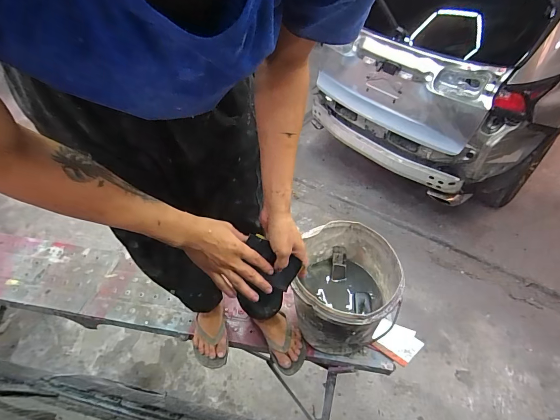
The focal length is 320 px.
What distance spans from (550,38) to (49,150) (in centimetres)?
215.1

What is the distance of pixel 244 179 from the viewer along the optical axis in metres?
0.635

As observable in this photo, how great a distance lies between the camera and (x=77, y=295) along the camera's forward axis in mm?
1119

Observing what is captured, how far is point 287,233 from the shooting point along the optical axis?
52.6 cm

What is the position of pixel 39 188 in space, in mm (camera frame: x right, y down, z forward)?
(-251, -23, 349)

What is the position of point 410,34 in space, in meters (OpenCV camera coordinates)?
(0.898, -1.203, 2.180)

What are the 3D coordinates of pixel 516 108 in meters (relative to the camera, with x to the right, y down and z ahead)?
(1.194, -0.511, 1.583)

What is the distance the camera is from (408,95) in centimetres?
185.6

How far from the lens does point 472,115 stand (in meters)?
1.691

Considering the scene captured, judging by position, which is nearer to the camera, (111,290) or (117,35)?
(117,35)

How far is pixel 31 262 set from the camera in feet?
3.967

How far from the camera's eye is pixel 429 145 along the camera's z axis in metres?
1.949

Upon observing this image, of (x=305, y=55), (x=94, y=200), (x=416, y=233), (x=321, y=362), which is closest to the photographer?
(x=94, y=200)

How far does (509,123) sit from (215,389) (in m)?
2.110

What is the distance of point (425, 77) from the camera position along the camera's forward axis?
1722 mm

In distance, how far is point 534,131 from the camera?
1669 millimetres

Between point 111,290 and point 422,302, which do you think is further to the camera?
point 422,302

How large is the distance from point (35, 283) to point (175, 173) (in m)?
0.897

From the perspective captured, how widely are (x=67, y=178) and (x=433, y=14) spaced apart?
2.473 metres

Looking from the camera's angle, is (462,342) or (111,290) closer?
(111,290)

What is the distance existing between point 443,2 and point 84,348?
9.947 ft

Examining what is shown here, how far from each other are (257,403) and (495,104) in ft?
6.555

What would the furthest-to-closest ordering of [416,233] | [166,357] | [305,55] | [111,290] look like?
[416,233] → [166,357] → [111,290] → [305,55]
